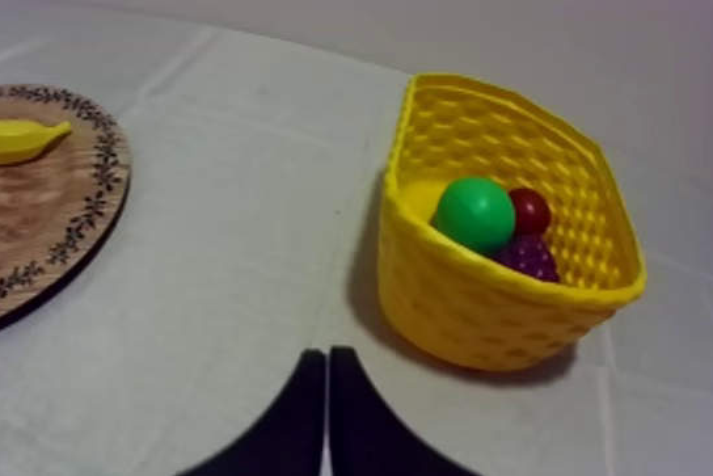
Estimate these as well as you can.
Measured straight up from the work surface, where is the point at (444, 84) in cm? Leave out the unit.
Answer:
10.0
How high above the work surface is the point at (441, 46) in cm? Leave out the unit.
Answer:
4.6
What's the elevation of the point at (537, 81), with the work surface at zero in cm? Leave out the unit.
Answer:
4.8
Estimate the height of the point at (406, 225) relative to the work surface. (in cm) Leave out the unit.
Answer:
10.3
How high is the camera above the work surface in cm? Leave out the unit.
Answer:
26.5
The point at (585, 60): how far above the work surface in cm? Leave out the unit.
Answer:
9.8
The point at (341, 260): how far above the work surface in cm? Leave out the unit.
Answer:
0.0
